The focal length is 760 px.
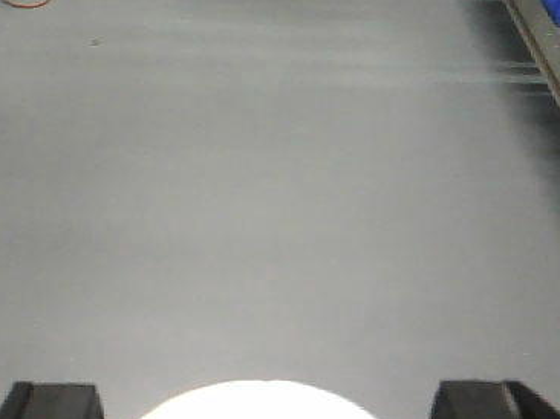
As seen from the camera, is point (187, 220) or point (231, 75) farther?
point (231, 75)

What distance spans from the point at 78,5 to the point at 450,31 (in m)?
1.159

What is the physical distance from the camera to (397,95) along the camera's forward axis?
2.129 metres

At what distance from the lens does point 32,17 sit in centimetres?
233.4

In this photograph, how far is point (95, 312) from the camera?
1506mm

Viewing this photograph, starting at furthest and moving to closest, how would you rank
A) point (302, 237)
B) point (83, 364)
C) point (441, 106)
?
point (441, 106) > point (302, 237) > point (83, 364)

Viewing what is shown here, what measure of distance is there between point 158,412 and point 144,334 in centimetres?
139.3

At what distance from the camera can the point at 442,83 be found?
217.9 centimetres

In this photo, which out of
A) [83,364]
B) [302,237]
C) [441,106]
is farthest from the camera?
[441,106]

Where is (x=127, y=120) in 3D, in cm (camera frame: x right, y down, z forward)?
(-39.5, -23.2, 198.2)

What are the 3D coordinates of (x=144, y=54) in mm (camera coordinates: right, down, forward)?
(-391, -449, 2213)

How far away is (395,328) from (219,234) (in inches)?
17.33

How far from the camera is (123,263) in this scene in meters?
1.607

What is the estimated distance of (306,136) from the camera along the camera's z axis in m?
1.967

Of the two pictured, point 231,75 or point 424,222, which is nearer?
point 424,222

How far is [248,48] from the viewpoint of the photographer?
7.439 ft

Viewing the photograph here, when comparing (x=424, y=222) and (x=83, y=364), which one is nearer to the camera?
(x=83, y=364)

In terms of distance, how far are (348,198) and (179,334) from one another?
0.553 meters

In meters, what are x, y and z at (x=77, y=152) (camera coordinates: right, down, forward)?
(-0.498, -0.141, 1.871)

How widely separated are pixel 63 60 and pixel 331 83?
0.759 metres

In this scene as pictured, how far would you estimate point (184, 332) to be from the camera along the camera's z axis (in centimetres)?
148.1

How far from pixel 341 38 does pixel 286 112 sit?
42.4 cm

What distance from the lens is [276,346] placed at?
147.3 cm
